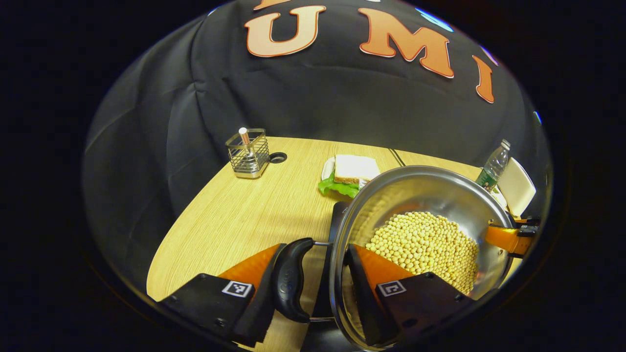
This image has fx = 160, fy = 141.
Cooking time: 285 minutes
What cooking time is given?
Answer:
The cooking time given is 285 minutes.
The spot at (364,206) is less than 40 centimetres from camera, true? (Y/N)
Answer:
Y
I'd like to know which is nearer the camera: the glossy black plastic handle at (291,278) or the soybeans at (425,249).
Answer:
glossy black plastic handle
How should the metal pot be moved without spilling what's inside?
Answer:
Keep it level and move slowly.
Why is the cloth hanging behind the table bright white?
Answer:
The cloth behind the table is actually black, not white.
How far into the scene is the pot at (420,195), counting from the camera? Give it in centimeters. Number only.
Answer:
19.3
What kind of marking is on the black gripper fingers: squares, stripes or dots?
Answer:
Squares
